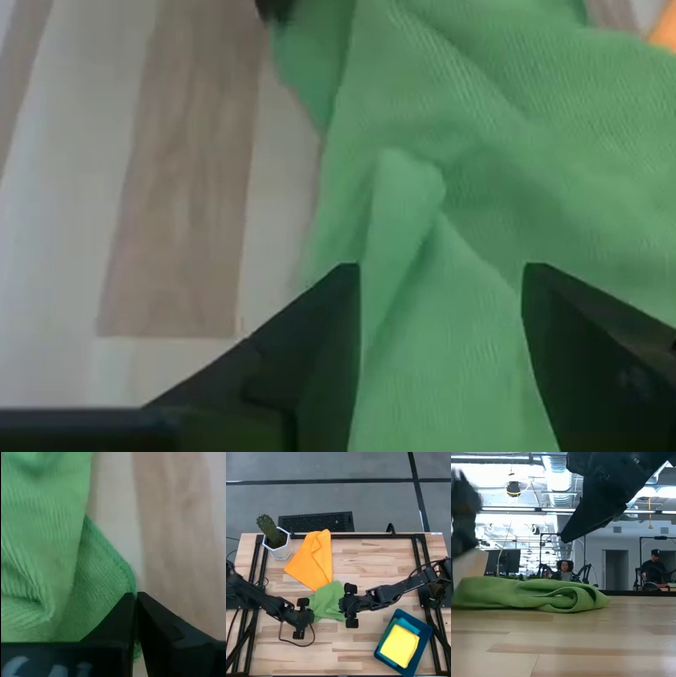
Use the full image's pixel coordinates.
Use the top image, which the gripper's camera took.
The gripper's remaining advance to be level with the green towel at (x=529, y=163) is 110 millimeters.
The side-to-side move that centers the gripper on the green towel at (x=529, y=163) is 42 millimeters to the right.
